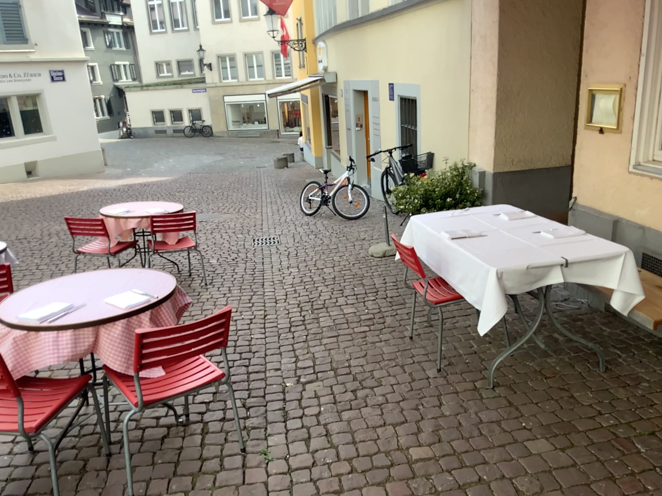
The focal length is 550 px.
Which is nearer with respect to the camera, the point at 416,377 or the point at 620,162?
the point at 416,377

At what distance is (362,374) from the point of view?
10.9 feet

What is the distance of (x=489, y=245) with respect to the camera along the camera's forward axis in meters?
3.05

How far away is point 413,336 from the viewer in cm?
379

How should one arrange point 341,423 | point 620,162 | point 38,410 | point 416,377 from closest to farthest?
point 38,410 < point 341,423 < point 416,377 < point 620,162

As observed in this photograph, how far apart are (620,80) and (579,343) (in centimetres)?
173

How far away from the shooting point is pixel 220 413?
3.00m

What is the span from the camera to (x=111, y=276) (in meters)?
2.97

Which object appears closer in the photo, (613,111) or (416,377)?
(416,377)

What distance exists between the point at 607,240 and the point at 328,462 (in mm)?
2368

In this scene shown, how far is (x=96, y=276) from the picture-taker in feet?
9.73

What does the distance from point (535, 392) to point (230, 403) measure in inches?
65.7

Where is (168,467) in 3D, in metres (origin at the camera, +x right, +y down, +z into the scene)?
(-0.71, 1.00, 2.49)

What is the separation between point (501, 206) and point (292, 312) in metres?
1.85

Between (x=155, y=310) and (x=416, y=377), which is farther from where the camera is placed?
(x=416, y=377)

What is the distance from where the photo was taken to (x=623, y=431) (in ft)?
8.15

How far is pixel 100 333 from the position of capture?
2379 mm

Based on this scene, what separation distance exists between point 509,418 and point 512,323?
883 millimetres

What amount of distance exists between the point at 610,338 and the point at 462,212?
1.26m

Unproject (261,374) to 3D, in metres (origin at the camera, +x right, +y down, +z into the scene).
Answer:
(-0.41, 0.80, 3.46)

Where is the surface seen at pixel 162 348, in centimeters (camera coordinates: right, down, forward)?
(-72, 44, 242)

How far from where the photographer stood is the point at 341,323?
4195 mm

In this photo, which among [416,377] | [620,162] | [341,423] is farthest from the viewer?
[620,162]
